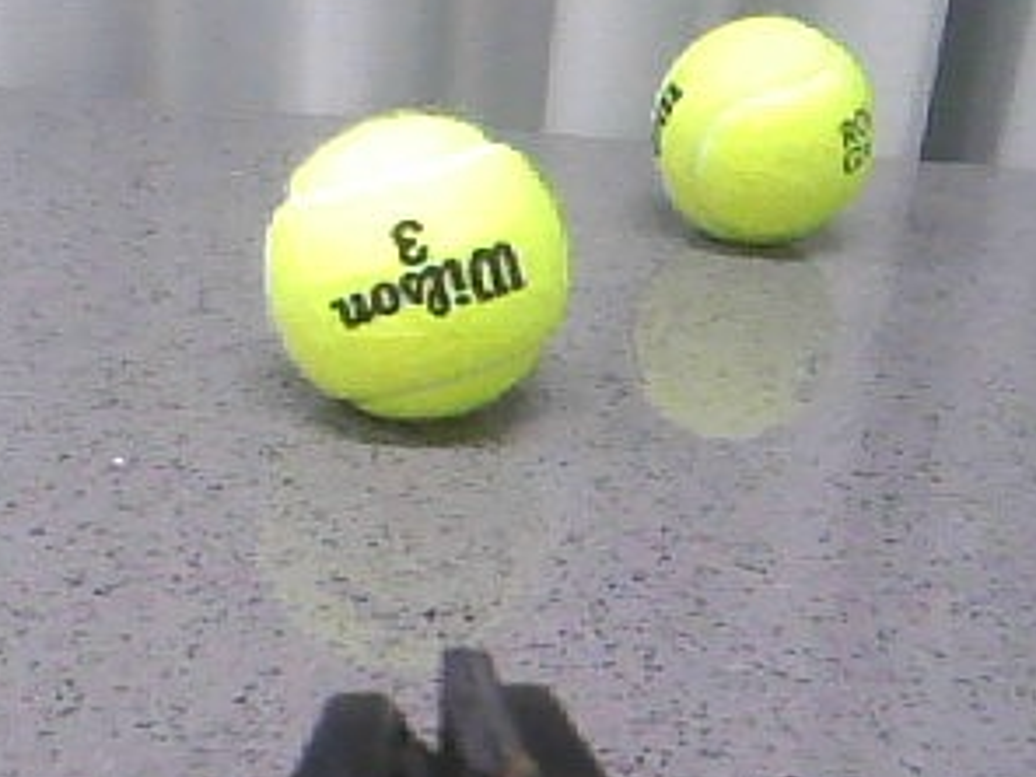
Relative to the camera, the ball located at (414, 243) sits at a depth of 0.362 m.
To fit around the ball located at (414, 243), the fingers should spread 0.066 m.
